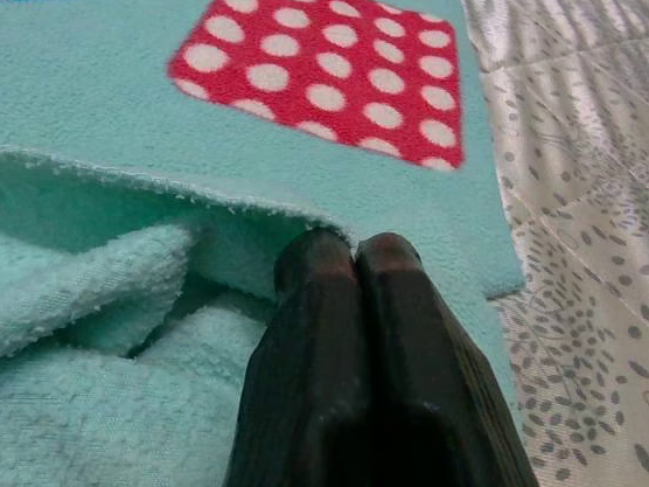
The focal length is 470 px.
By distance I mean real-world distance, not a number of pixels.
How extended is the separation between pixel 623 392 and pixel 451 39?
0.21 metres

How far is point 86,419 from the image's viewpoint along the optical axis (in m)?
0.08

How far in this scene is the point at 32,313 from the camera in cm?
7.4

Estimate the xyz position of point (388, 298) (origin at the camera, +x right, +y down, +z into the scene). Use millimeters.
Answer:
(9, 8, 71)

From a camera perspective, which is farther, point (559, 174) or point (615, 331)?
point (559, 174)

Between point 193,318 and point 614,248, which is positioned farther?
point 614,248

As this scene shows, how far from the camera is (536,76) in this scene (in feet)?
0.99

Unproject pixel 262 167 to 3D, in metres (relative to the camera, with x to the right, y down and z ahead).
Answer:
(-0.023, -0.027, 0.170)

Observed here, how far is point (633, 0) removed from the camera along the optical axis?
1.622 ft

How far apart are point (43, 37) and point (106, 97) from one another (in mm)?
39

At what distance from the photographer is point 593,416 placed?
0.498 ft

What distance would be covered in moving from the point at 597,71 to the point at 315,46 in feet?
0.73

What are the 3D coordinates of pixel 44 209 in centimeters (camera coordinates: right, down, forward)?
(-5.6, -0.7, 9.3)

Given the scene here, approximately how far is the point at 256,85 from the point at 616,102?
0.822ft

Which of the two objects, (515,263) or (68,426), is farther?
(515,263)

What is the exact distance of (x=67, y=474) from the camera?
7.3cm

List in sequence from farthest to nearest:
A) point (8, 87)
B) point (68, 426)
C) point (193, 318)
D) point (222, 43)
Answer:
point (222, 43), point (8, 87), point (193, 318), point (68, 426)

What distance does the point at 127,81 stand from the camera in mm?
176

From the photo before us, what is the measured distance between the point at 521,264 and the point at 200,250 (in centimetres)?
13.5

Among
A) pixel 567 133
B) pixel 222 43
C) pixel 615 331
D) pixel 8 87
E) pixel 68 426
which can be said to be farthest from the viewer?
pixel 567 133

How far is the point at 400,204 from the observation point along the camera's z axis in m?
0.18

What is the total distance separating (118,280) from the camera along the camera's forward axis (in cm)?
8.0

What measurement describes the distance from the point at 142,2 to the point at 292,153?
10.7 centimetres
